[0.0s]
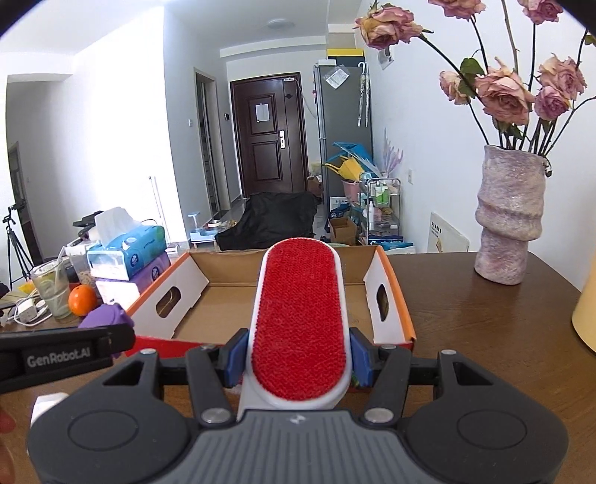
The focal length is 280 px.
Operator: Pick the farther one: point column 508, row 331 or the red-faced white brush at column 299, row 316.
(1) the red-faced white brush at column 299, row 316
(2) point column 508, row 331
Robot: (2) point column 508, row 331
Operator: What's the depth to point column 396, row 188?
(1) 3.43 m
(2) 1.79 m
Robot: (2) 1.79 m
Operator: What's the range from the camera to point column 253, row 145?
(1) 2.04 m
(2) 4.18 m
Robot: (2) 4.18 m
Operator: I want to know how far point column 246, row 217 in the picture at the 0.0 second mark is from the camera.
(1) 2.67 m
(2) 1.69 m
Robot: (2) 1.69 m
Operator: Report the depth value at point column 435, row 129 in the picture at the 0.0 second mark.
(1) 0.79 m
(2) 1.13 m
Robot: (2) 1.13 m
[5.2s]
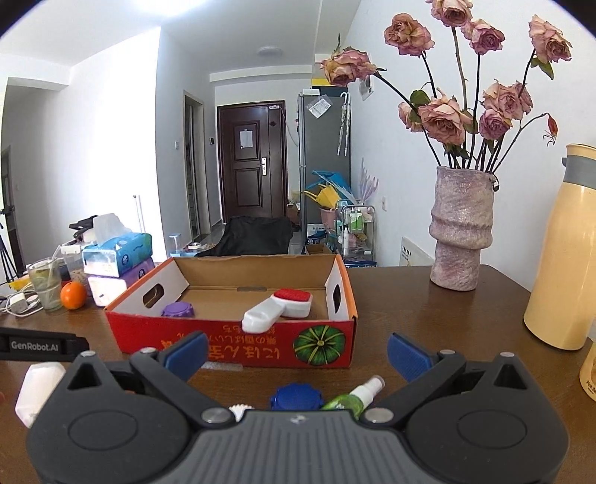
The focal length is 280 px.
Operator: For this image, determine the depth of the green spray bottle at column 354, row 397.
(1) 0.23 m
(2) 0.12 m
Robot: (1) 0.23 m
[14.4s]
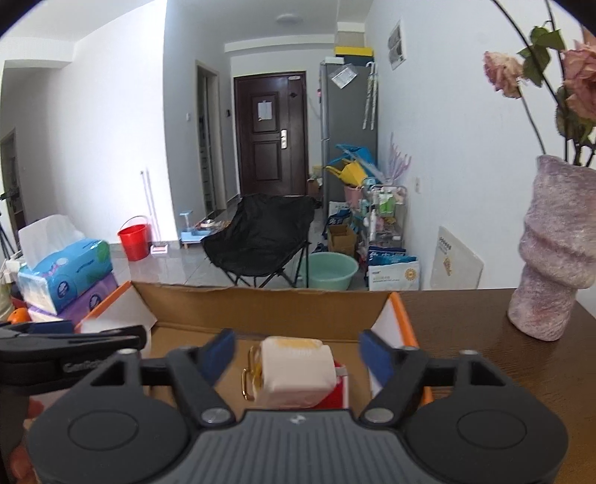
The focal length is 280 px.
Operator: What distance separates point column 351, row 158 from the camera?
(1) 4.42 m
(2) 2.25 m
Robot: (2) 2.25 m
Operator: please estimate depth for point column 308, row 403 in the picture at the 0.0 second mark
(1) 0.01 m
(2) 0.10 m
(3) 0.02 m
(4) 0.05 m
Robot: (2) 0.10 m
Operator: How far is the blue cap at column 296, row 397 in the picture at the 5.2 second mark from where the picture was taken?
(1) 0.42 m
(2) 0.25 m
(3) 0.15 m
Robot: (2) 0.25 m
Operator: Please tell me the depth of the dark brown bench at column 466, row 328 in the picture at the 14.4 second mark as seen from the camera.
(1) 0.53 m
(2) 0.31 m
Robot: (2) 0.31 m
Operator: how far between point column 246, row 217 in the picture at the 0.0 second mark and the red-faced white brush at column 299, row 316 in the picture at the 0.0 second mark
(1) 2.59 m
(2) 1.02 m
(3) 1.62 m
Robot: (3) 1.62 m
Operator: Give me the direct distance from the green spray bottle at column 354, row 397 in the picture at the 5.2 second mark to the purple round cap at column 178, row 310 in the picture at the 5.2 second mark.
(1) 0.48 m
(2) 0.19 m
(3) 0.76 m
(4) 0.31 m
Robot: (4) 0.31 m
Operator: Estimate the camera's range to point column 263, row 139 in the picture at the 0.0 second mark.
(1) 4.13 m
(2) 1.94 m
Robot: (1) 4.13 m
